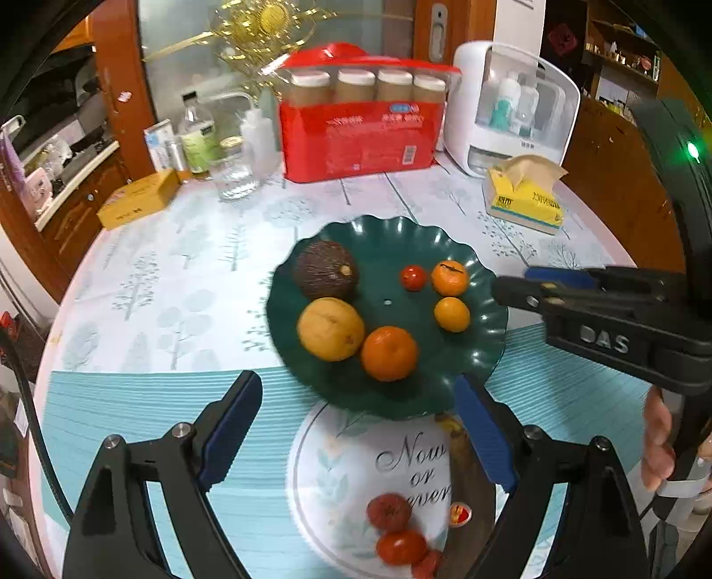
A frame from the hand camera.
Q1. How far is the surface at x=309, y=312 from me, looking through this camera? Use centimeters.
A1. 21.5 centimeters

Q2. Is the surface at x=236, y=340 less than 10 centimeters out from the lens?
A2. no

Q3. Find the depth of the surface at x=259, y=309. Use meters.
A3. 0.280 meters

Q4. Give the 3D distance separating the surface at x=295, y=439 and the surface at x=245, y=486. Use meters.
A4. 0.062 meters

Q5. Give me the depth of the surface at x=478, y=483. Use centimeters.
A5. 15.1 centimeters

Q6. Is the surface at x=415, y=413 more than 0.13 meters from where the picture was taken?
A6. yes

